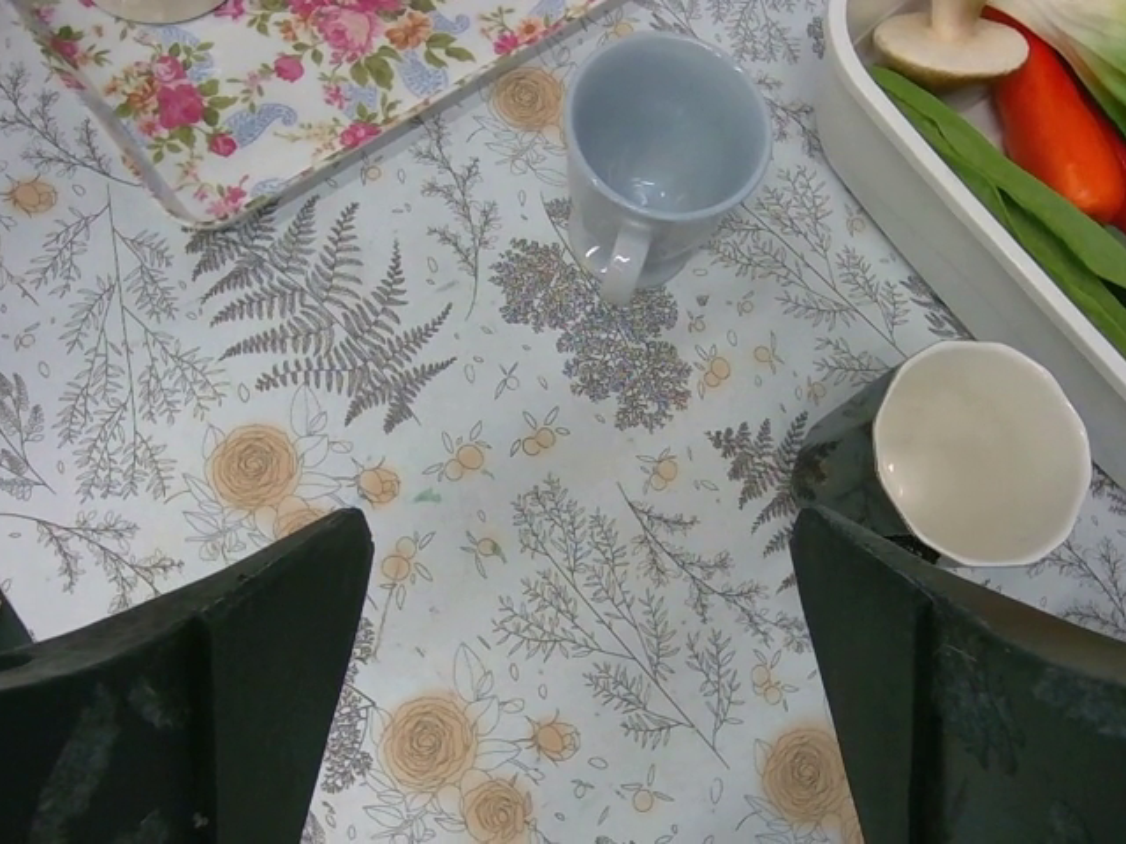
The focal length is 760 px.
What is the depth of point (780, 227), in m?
0.41
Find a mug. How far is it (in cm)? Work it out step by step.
Location: (667, 113)
Opposite edges: (569, 86), (717, 224)
Size in the image = √((717 - 569)² + (224 - 86)²) = 202 px
Physical size ≈ 8.2 cm
Distance = focal length · physical size / size in the image = 760 · 8.2 / 202 = 30.9 cm
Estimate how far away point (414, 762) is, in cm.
32.9
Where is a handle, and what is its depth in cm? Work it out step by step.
Location: (630, 245)
Opposite edges: (611, 304), (638, 224)
Size in the image = √((638 - 611)² + (304 - 224)²) = 84 px
Physical size ≈ 3.3 cm
Distance = focal length · physical size / size in the image = 760 · 3.3 / 84 = 29.9 cm
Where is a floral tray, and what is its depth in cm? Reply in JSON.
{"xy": [243, 95], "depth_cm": 38.6}
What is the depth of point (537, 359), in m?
0.38
